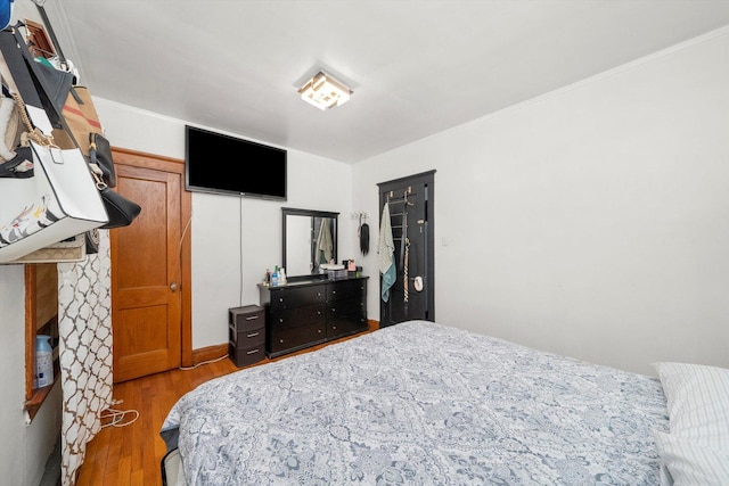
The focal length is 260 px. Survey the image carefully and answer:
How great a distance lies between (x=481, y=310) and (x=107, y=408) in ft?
11.2

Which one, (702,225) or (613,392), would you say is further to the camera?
(702,225)

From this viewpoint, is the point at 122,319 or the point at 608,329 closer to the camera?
the point at 608,329

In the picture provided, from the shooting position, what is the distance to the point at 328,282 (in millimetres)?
3564

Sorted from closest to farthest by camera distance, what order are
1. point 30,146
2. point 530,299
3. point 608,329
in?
point 30,146
point 608,329
point 530,299

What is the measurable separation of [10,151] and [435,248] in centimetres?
315

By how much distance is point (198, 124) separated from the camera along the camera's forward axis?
2.92m

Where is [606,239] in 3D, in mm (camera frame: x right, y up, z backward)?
(1907, 27, -2053)

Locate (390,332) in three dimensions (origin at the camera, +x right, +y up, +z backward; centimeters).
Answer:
(20, -69, -199)

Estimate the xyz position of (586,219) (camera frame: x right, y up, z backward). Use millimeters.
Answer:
(1825, 197, -2146)

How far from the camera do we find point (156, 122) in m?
2.70

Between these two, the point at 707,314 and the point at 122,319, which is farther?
the point at 122,319

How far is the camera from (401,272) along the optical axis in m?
3.65

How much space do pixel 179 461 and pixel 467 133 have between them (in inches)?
137

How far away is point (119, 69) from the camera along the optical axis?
2025mm

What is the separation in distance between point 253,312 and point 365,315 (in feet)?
5.41

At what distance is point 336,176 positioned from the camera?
4.23 meters

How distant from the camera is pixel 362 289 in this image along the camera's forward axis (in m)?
3.97

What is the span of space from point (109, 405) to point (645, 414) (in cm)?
343

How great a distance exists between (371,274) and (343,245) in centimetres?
67

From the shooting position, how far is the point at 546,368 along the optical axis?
57.2 inches

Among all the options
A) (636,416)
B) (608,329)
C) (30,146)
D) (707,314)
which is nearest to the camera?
(30,146)

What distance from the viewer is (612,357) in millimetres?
2035
